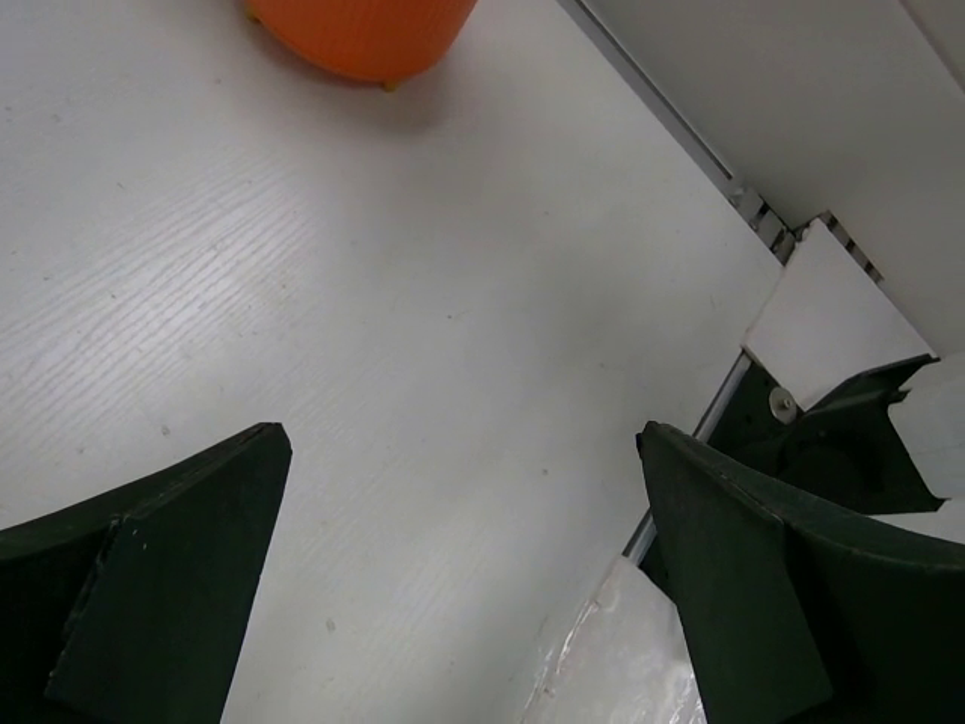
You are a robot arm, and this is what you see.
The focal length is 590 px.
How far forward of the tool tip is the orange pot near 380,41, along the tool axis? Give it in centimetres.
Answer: 27.2 centimetres forward.
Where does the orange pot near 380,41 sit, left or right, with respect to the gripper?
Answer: That's left.
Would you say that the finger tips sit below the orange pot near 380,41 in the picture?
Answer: Yes.
